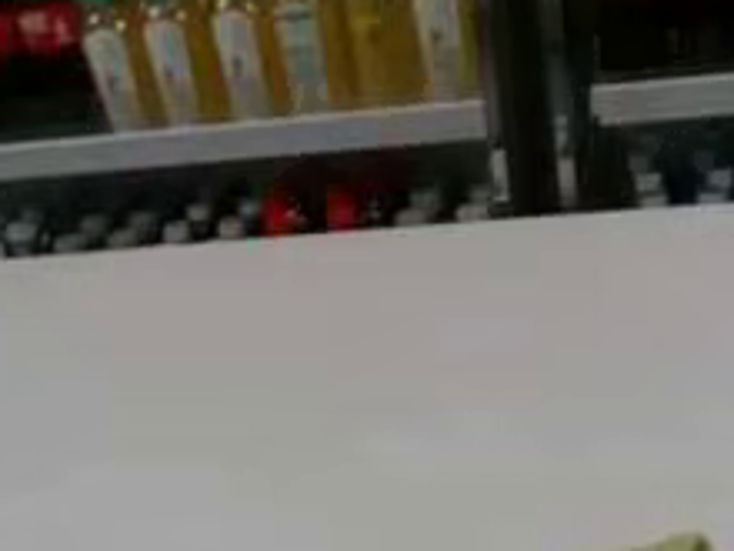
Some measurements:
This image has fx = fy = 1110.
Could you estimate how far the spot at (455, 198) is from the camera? 1.335 m.
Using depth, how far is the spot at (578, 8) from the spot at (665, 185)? Around 0.263 m.
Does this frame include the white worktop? Yes.
